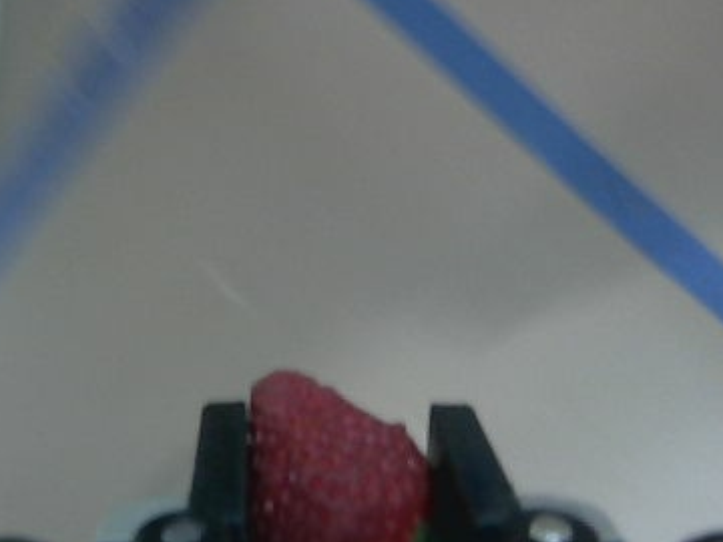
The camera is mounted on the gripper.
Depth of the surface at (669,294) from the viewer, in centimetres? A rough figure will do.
21 cm
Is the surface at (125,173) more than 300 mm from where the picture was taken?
no
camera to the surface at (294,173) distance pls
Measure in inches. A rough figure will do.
8 in
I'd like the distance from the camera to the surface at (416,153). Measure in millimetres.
198 mm
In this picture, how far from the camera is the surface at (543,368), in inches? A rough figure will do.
9 in
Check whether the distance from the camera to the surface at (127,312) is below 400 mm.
yes
